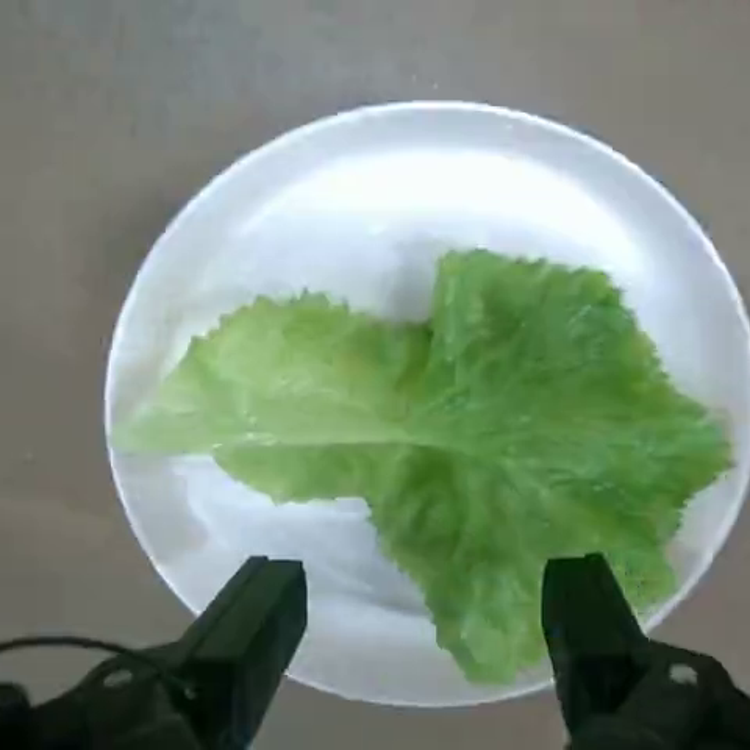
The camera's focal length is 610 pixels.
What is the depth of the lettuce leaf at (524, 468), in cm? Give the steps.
Real size ≈ 14.5 cm
Opposite edges: (274, 301), (666, 563)
Size in the image = √((666 − 274)² + (563 − 301)²) = 471 px
Depth = focal length × real size / size in the image = 610 × 14.5 / 471 = 18.8 cm
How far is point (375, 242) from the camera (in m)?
0.165
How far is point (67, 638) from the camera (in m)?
0.208
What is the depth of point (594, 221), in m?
0.167
